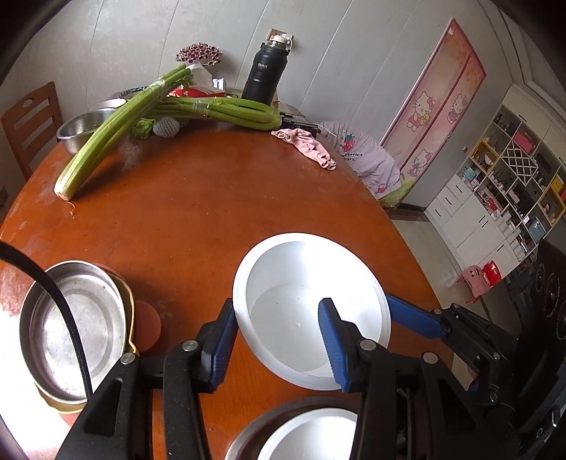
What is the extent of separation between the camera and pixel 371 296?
0.148 meters

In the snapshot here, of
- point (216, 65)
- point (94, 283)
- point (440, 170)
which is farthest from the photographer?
point (440, 170)

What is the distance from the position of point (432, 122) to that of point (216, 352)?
2135 mm

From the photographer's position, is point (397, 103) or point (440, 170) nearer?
point (397, 103)

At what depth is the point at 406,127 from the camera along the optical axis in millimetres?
1322

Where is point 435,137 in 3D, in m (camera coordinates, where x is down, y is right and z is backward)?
(-1.029, 1.446, -1.454)

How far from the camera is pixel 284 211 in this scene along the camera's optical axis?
358 mm

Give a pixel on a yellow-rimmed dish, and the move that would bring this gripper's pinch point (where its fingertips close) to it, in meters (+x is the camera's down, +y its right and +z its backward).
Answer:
(129,311), offset (0.018, -0.124, -0.012)

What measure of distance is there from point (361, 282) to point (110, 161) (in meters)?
0.450

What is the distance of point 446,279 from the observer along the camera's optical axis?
1.894 m

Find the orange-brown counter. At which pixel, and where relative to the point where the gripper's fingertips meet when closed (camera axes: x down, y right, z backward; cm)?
(198, 198), offset (-11.0, -12.5, -18.0)

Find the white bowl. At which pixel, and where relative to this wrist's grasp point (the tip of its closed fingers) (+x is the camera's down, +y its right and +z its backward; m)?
(304, 269), offset (-0.018, 0.019, -0.040)

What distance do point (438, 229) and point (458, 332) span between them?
10.415 feet

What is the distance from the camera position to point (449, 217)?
2.292m

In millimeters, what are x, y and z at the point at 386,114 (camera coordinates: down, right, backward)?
(-949, 757, -1207)

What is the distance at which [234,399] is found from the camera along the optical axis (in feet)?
0.542

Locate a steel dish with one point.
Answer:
(248, 435)

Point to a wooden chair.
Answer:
(32, 120)

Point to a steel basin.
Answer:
[78, 131]

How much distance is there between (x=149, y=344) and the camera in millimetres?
147

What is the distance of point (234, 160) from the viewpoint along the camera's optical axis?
409mm

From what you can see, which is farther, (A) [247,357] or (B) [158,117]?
(B) [158,117]

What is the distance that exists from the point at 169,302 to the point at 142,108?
1.189 feet
